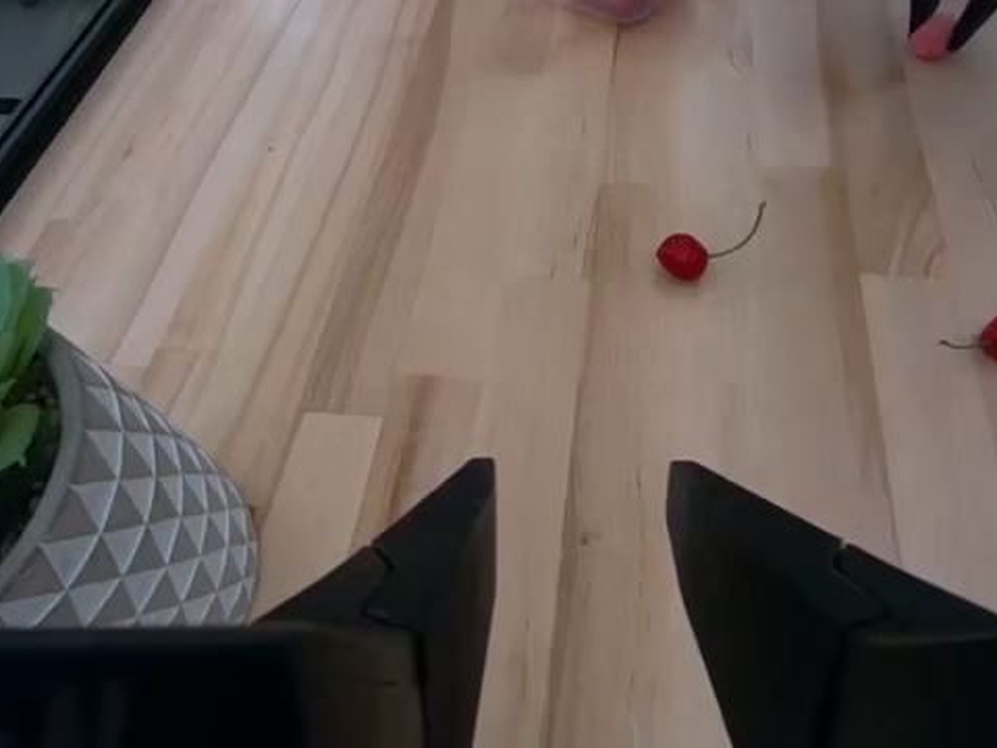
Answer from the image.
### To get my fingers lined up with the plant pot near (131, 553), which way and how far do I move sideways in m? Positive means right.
-0.134

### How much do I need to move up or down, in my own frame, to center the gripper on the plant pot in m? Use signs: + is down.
0.068

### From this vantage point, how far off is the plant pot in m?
0.211

